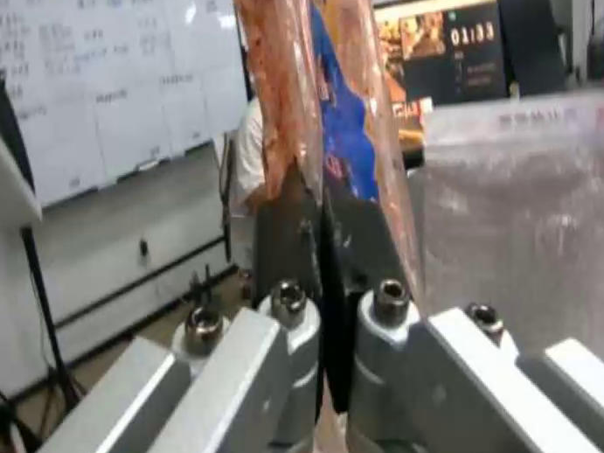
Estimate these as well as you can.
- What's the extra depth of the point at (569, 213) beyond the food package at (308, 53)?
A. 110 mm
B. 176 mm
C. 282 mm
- B
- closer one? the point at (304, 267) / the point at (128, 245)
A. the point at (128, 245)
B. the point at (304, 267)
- B
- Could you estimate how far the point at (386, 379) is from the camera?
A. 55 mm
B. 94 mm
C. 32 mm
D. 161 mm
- B
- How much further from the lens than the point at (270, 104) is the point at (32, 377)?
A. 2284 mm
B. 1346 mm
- A
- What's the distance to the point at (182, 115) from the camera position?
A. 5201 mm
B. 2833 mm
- B
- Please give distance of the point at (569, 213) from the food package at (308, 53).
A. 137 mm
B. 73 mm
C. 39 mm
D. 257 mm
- D
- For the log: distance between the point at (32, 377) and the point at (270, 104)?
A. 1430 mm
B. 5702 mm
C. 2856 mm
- C
